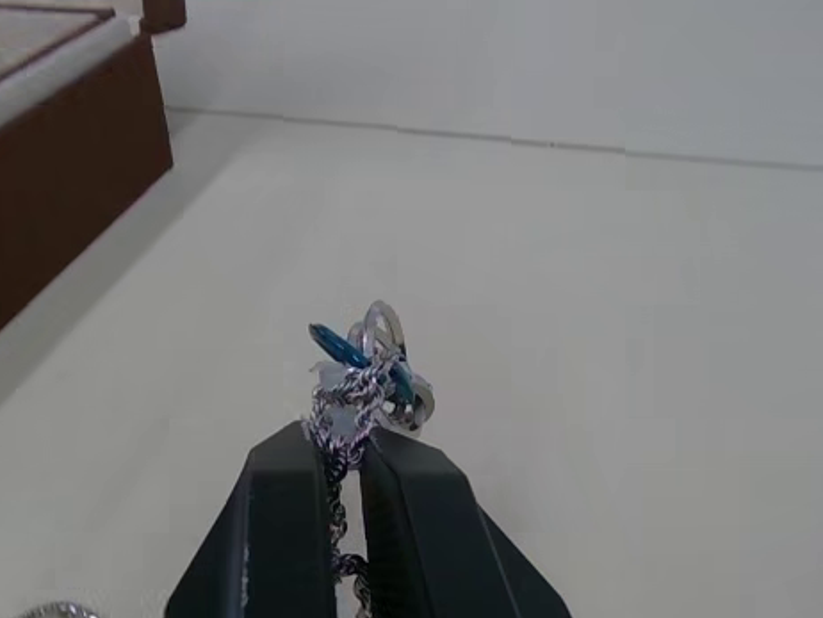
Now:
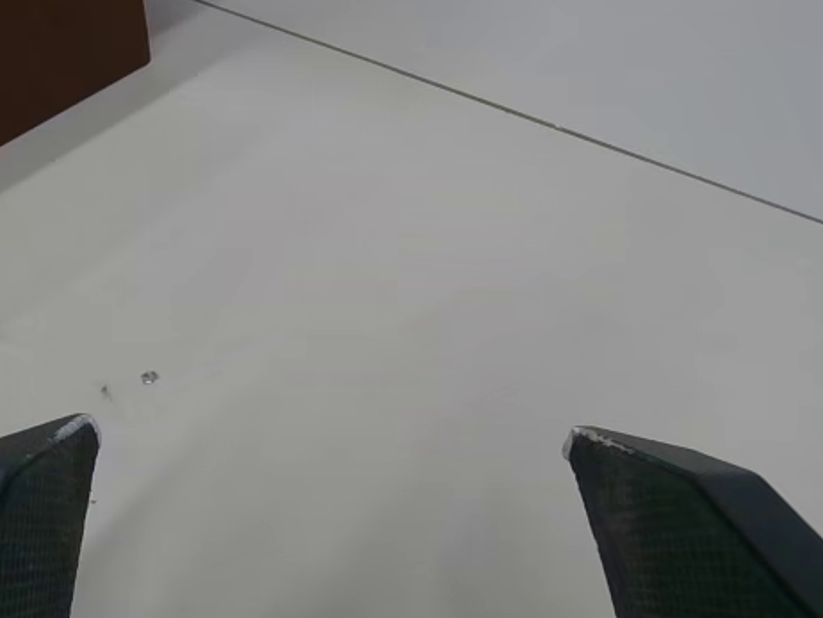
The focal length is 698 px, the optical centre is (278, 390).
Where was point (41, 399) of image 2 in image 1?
hidden
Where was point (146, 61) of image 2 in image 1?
[171, 164]
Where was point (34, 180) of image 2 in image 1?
[123, 287]
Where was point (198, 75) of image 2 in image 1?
[226, 168]
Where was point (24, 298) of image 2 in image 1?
[180, 392]
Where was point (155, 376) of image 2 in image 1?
hidden
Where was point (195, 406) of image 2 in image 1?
hidden
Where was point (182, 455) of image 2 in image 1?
hidden
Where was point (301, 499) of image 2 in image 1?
[576, 496]
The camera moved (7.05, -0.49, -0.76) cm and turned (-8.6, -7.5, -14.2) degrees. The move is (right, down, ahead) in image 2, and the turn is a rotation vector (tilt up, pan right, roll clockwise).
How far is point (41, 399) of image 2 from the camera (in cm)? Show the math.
Same point in image 1: hidden, so can't triangulate
Depth ≈ 16.4 cm
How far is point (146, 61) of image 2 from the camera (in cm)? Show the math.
Same point in image 1: (171, 164)
Lens distortion: small
Without the rotation = (171, 164) rotated by (8.6, 7.5, 14.2) degrees = (334, 35)
Shift in x = 334 - 146 = 188 px
Pixels from centre = 334 - 278 = 56 px
Depth = (focal length × move right - pixels from centre × move ahead) / shift = (698 × 7.05 - 56 × (-0.76)) / 188 = (4920.9 - (-42.56)) / 188 = 4963.46 / 188 = 26.4 cm
